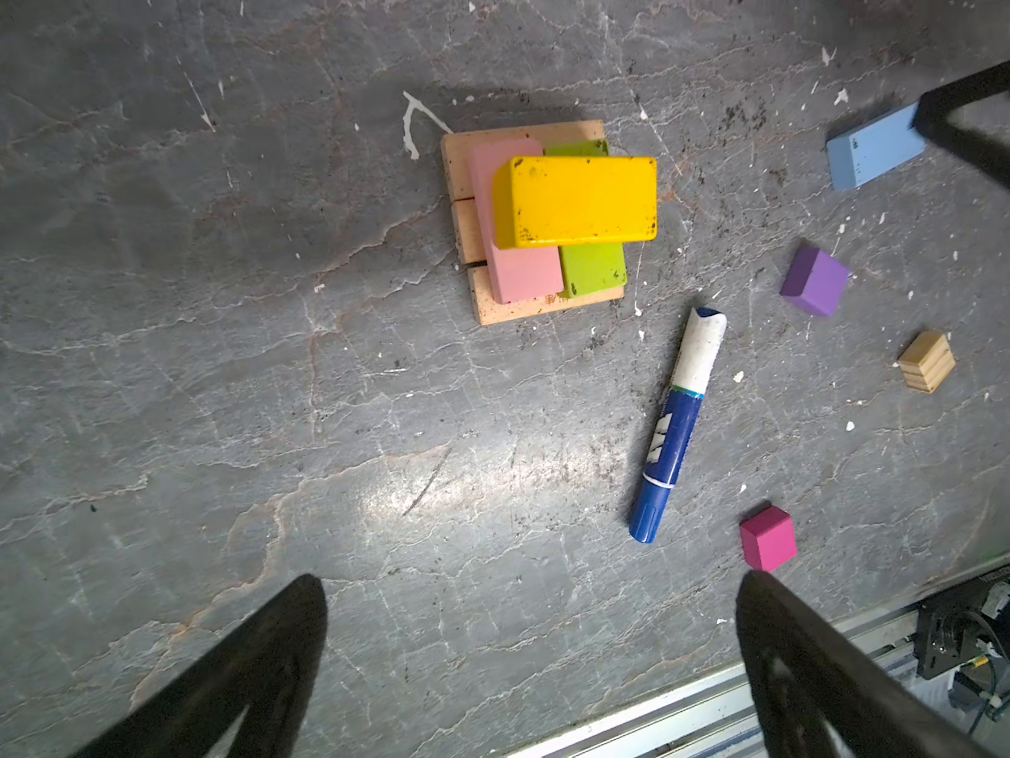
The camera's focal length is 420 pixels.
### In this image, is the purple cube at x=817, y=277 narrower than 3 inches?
yep

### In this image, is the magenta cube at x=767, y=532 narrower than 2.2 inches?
yep

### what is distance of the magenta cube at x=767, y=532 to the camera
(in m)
0.274 metres from the camera.

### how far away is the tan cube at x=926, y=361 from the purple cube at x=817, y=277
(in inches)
5.0 inches

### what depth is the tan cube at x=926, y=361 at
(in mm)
I'd say 299 millimetres.

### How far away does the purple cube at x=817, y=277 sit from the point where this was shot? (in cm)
It's about 25.3 centimetres away.

